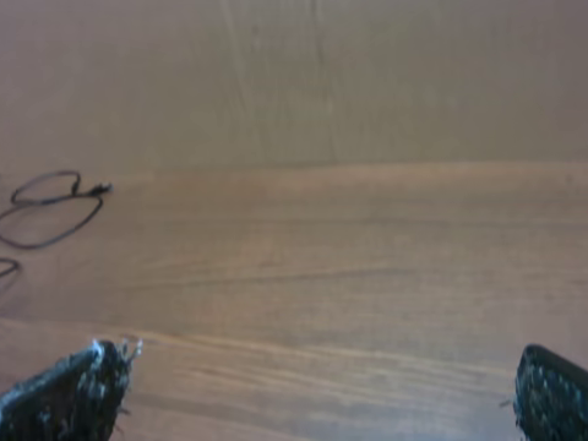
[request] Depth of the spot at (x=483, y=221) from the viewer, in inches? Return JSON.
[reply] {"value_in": 20}
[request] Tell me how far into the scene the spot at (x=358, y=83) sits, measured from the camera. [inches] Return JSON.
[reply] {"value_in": 24}
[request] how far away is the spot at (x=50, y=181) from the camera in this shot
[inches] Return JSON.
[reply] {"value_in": 35}
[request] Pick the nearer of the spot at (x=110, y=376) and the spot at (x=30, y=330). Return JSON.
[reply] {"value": "spot at (x=110, y=376)"}
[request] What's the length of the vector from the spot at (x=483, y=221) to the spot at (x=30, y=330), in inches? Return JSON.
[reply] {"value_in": 23}
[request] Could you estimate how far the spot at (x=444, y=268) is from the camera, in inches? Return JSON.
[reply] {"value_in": 18}
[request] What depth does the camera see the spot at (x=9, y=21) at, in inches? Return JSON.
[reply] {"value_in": 29}
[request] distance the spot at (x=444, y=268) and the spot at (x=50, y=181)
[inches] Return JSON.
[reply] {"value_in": 33}
